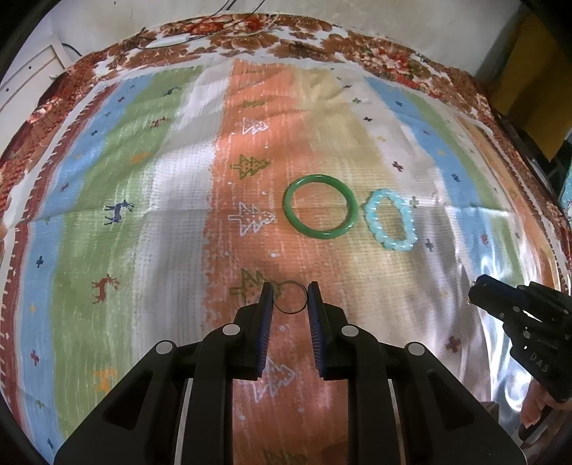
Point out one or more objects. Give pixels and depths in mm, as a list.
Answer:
- striped bedspread (150, 200): 187 mm

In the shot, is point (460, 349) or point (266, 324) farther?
point (460, 349)

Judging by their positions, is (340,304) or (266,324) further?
(340,304)

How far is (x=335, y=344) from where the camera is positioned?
7.3cm

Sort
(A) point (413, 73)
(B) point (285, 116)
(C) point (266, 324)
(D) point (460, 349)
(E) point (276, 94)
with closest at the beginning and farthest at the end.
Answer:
(C) point (266, 324), (D) point (460, 349), (B) point (285, 116), (E) point (276, 94), (A) point (413, 73)

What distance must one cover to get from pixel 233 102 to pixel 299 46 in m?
0.388

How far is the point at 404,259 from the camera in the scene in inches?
7.92

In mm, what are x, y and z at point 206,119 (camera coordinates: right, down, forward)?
(-115, -160, 257)

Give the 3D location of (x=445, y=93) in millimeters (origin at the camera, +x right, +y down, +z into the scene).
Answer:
(607, -555, 553)

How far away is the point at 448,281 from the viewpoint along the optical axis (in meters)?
0.197

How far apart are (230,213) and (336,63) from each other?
0.520 meters

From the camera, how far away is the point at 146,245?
0.545ft

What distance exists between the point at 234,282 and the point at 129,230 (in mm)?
117

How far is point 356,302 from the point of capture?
0.573 ft

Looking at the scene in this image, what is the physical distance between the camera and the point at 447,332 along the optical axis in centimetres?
17.0

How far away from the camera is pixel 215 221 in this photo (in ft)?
0.628

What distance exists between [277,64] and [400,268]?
47.1 cm

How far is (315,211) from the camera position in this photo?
212mm
